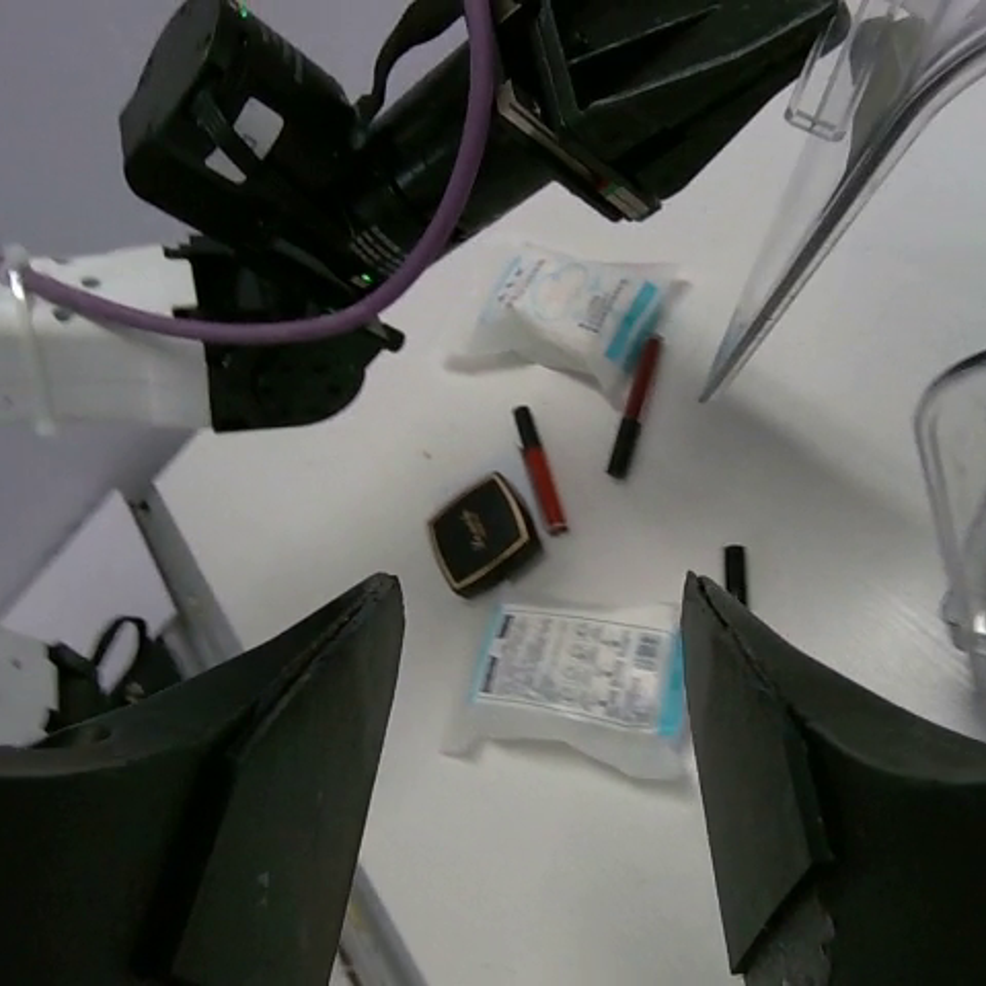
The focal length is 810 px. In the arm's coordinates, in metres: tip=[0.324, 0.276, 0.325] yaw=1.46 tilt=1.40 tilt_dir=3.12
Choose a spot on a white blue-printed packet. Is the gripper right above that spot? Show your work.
White blue-printed packet: at (586, 678)
Going straight down, the gripper lands at: (838, 807)
Offset right in the picture: about -0.118 m
Offset up in the picture: about 0.067 m
Picture right, in the arm's axes = (cos(yaw), sin(yaw)) = (cos(1.46), sin(1.46)) = (0.111, 0.994)
Picture up, in the arm's axes = (-sin(yaw), cos(yaw)) = (-0.994, 0.111)
Move = offset right * picture right + offset up * picture up = -0.118 * (0.111, 0.994) + 0.067 * (-0.994, 0.111) = (-0.080, -0.110) m
Goal = tip + move = (0.324, 0.276) + (-0.080, -0.110) = (0.244, 0.166) m
Distance to move = sqrt((-0.080)^2 + (-0.110)^2) = 0.136 m
Lined up (within 0.02 m)? 0.136 >= 0.02, so no
